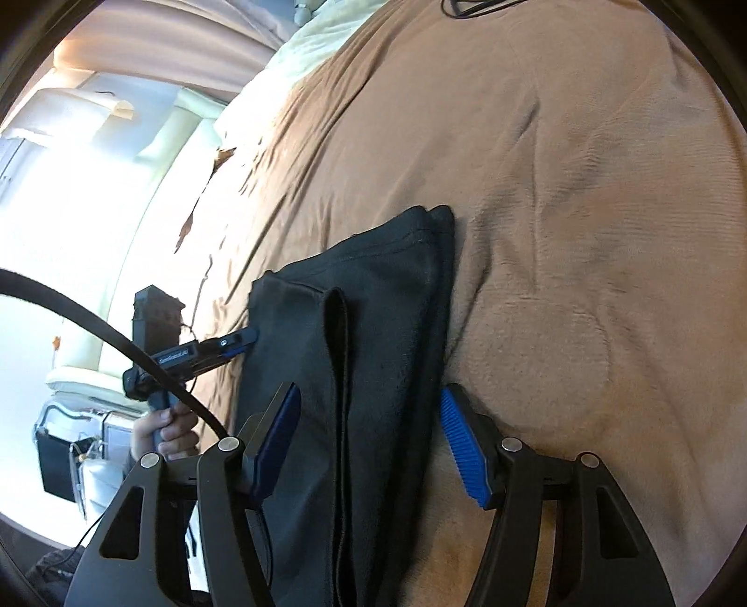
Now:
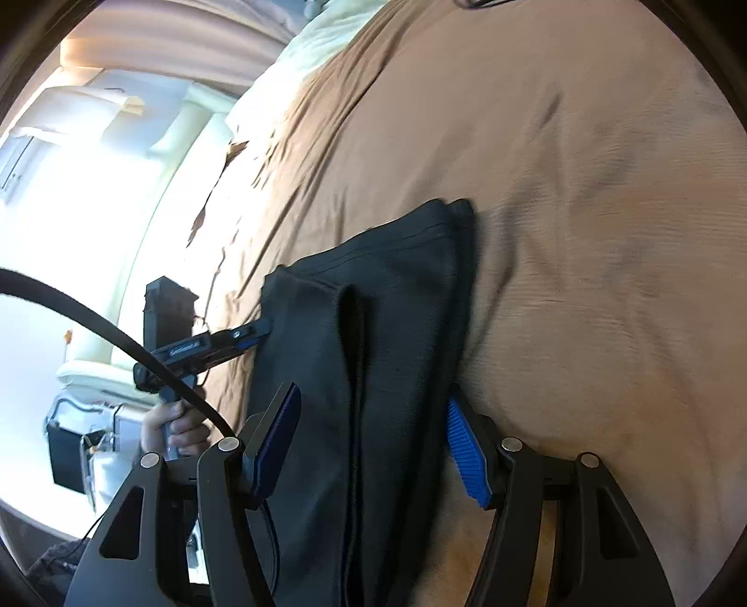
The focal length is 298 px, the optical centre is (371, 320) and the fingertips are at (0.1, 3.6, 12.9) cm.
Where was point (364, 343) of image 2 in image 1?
[349, 345]
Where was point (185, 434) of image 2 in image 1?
[175, 441]
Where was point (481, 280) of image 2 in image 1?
[459, 281]
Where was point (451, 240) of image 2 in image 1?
[431, 245]
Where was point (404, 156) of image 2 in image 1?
[388, 165]
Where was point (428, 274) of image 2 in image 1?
[410, 278]
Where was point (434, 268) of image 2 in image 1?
[415, 272]
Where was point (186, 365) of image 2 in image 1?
[174, 373]
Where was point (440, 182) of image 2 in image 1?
[421, 189]
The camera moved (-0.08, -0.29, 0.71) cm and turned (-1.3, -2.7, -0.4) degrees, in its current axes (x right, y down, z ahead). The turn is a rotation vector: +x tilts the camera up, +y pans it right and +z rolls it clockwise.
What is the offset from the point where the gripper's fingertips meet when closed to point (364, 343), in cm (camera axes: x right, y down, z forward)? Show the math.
In image 1: (349, 345)
Lens distortion: small
With the camera's turn undone = (349, 345) rotated by (1.3, 2.7, 0.4) degrees = (363, 338)
Parallax in y = 338 - 343 = -5 px, too small to triangulate
Estimated depth ≈ 14.5 cm
Right of the camera = (x - centre x) × depth / focal length = (364 - 371) × 14.5 / 298 = -0.3 cm
Down from the camera = (y - centre y) × depth / focal length = (343 - 320) × 14.5 / 298 = 1.1 cm
Offset = (right, down, depth) - fingertips = (-0.3, 1.1, 14.5) - (0.1, 3.6, 12.9) = (-0.4, -2.5, 1.6) cm
If I closed now, would that point be between the fingertips? no
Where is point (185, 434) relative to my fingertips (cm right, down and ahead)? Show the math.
In image 1: (175, 441)
Lens distortion: too large to triangulate
Estimated depth ≈ 23.0 cm
Right of the camera ≈ -18.0 cm
Down from the camera ≈ 11.1 cm
Offset = (right, down, depth) - fingertips = (-18.0, 11.1, 23.0) - (0.1, 3.6, 12.9) = (-18.1, 7.5, 10.1) cm
If I closed now, would that point be between the fingertips? no
